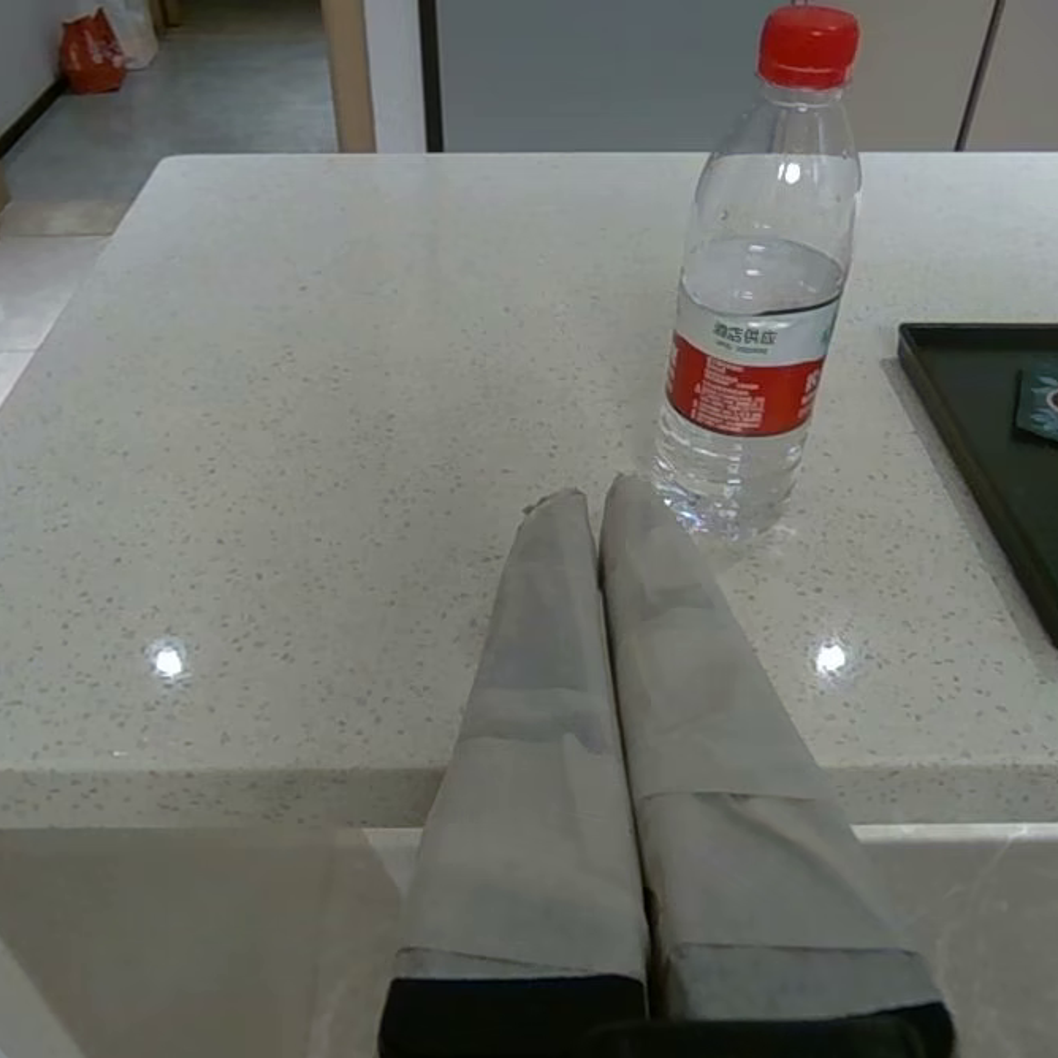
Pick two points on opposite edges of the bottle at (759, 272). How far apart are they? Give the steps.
Physical size ≈ 6.2 cm
Edge pixels: (681, 257), (843, 288)
Size in pixels = √((843 − 681)² + (288 − 257)²) = 165 px
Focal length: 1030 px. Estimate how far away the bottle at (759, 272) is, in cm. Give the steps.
Distance = focal length × physical size ÷ size in pixels = 1030 × 6.2 ÷ 165 = 38.7 cm
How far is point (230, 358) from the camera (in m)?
0.58
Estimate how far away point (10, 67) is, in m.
2.75
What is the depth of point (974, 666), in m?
0.41
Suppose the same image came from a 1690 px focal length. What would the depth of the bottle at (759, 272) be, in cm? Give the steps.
Distance = focal length × physical size ÷ size in pixels = 1690 × 6.2 ÷ 165 = 63.5 cm
